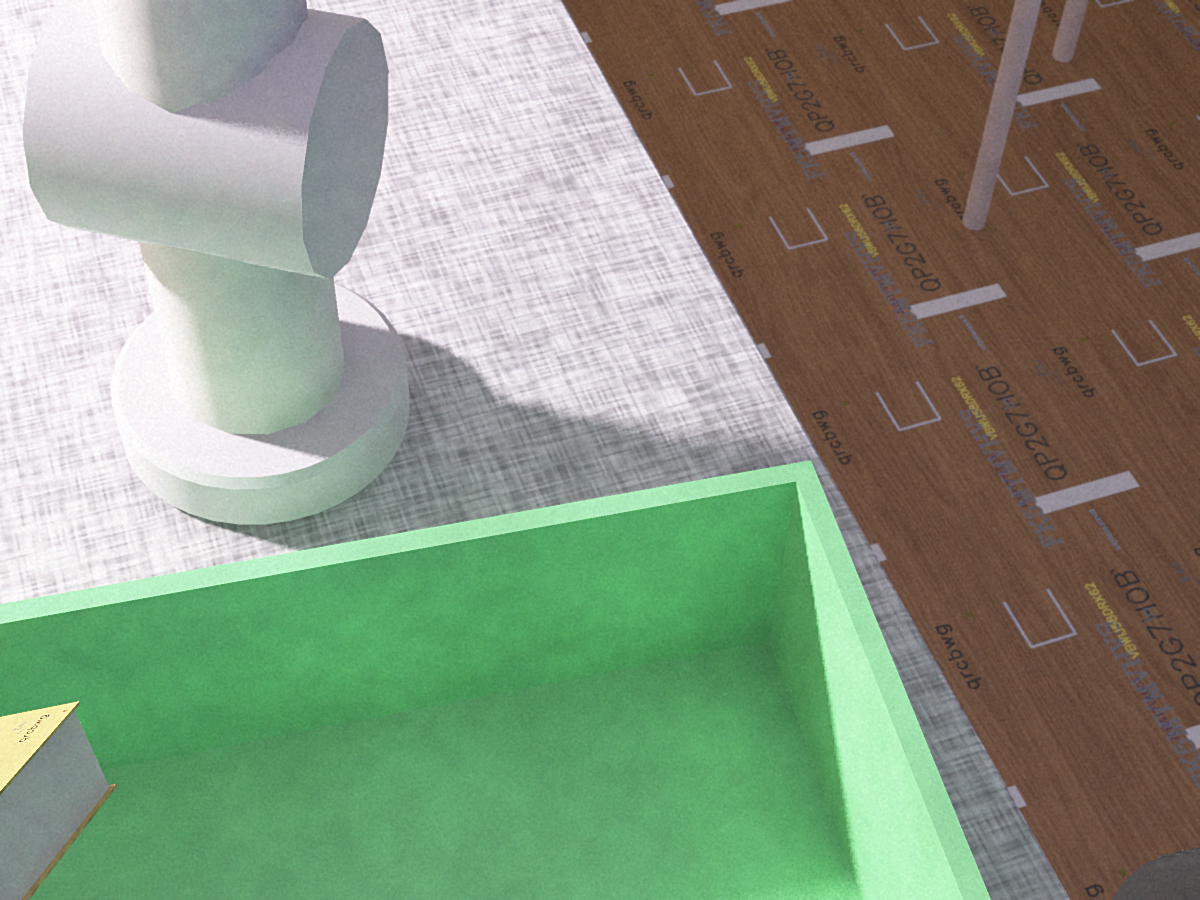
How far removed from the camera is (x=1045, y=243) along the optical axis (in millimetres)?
2273

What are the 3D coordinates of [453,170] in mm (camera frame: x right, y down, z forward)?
(-84, -160, 1036)

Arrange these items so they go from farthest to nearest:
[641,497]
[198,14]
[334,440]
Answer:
[334,440] → [641,497] → [198,14]

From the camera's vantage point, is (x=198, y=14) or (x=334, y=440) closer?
(x=198, y=14)

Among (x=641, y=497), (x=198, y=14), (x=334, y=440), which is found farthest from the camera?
(x=334, y=440)

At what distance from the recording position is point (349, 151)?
76.4 centimetres

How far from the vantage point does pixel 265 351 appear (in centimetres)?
82.0

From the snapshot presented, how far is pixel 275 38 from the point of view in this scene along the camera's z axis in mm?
712

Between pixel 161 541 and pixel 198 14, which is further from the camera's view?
pixel 161 541

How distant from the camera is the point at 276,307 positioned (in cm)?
80.4

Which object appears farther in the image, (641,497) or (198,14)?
(641,497)

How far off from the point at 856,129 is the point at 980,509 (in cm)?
64.3

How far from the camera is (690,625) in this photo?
2.642ft

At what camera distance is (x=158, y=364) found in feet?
2.915

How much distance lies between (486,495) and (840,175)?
1.552 m

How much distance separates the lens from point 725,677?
2.683ft

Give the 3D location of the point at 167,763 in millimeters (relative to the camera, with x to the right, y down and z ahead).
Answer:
(-187, 136, 783)

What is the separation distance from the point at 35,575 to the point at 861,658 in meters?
0.397

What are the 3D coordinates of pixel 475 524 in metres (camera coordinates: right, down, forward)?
(-0.050, 0.030, 0.723)

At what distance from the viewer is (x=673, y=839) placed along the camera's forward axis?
766 mm

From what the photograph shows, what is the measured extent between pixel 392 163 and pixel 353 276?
0.305 ft

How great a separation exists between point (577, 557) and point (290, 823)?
0.551 ft

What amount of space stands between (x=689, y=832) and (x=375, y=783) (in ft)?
0.448
